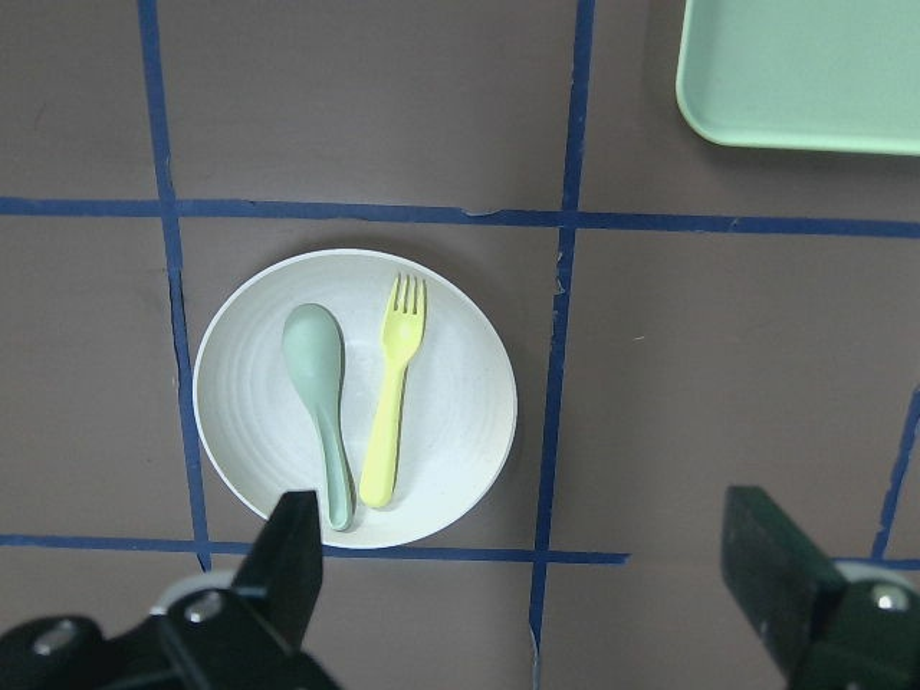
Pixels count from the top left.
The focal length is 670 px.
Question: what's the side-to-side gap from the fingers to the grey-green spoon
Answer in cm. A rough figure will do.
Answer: left: 11 cm

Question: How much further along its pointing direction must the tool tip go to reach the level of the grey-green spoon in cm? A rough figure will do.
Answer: 25 cm

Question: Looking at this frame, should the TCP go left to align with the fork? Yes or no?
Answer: yes

